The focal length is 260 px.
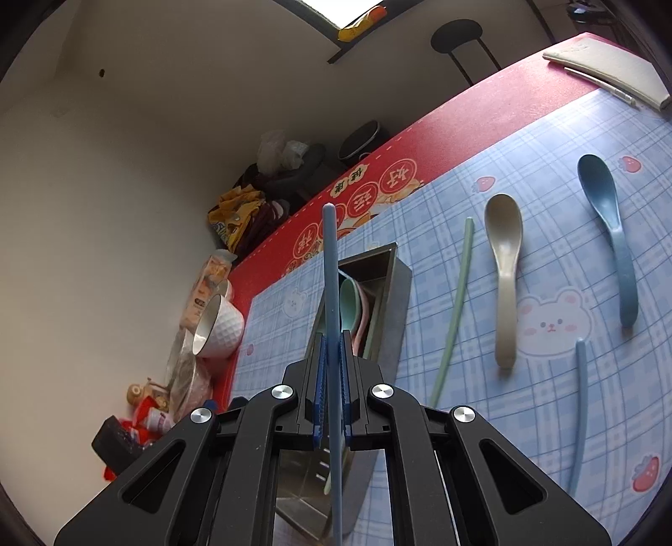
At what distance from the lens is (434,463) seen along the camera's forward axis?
0.047 meters

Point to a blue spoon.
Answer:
(618, 242)

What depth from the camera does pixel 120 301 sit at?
657mm

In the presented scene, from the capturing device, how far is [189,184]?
101.7 cm

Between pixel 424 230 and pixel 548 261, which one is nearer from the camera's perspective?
pixel 548 261

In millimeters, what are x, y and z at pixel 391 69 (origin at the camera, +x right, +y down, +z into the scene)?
(254, -883, 803)

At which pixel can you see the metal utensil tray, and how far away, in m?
[395, 276], 0.233 m

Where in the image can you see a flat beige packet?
(608,67)

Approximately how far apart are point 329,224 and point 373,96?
3.733ft

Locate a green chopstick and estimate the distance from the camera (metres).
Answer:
[459, 302], 0.200 metres

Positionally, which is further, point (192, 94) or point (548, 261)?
point (192, 94)

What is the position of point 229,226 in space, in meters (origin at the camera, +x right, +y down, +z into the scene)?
(-0.387, -0.203, 0.925)

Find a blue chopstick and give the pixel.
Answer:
(330,269)

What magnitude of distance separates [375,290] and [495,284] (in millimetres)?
136

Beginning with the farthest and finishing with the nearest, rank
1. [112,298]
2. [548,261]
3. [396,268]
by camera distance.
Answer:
[112,298] → [396,268] → [548,261]

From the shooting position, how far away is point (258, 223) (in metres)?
0.855

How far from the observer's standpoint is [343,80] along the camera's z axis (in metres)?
0.871

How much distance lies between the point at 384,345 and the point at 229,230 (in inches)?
34.07

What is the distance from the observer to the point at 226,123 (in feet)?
3.416

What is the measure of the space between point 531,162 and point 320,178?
1112mm

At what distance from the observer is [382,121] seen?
1002 millimetres

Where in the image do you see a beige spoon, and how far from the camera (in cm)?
[504,261], 17.1 cm

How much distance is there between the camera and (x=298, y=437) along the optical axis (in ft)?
0.212
